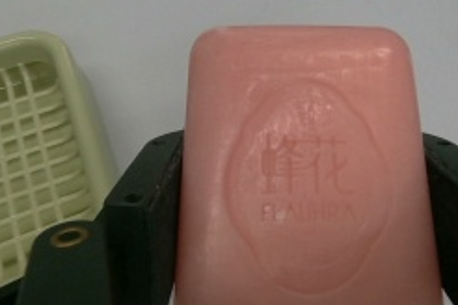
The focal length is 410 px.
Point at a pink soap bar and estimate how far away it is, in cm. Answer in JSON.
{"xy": [309, 274], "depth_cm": 7.3}
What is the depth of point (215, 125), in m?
0.081
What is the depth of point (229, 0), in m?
0.251
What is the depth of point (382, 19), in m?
0.249
